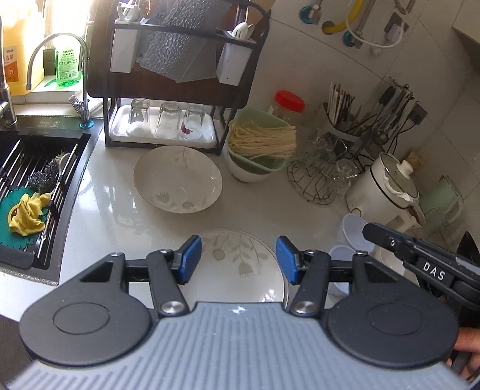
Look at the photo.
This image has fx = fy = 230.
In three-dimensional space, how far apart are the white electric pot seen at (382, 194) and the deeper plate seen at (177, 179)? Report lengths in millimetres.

527

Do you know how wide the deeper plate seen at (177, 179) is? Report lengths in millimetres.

189

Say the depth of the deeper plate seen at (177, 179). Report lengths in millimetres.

487

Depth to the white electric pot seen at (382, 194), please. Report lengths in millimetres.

523

